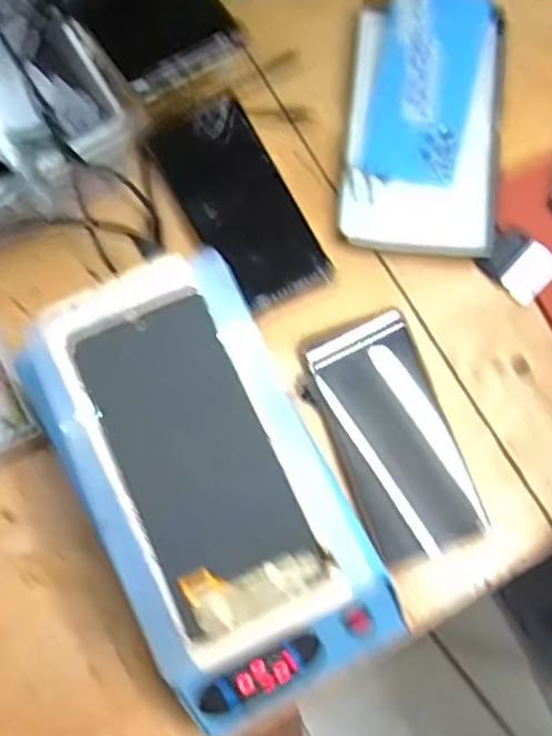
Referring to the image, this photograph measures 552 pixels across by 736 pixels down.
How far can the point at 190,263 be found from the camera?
0.350 meters

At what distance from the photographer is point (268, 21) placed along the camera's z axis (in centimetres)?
52.4

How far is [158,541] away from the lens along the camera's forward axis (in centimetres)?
48.1

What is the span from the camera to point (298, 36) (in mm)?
525

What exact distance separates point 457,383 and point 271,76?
264 mm

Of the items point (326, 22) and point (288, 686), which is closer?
point (288, 686)

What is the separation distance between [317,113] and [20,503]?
34.9cm

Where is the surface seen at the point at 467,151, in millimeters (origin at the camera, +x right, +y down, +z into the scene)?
(137, -155, 506)

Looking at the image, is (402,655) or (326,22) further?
(402,655)

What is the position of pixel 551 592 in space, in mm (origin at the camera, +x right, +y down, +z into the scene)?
(247, 202, 612)

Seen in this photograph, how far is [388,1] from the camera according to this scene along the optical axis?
52.1 centimetres

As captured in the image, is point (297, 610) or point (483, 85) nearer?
point (297, 610)

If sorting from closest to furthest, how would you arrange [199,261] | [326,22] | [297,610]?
[297,610] < [199,261] < [326,22]

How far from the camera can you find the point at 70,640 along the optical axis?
42.5cm

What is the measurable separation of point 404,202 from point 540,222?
96 millimetres

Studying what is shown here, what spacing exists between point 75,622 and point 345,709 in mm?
838

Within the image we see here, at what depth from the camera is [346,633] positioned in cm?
38.3

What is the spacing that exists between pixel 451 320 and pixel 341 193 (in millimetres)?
121

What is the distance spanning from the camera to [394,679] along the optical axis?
1115 millimetres

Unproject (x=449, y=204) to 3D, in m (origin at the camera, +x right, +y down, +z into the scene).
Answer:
(0.123, -0.116, 0.499)

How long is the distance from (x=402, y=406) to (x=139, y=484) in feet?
0.633

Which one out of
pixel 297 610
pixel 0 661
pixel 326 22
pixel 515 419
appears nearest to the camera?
pixel 297 610

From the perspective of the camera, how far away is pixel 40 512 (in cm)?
43.8
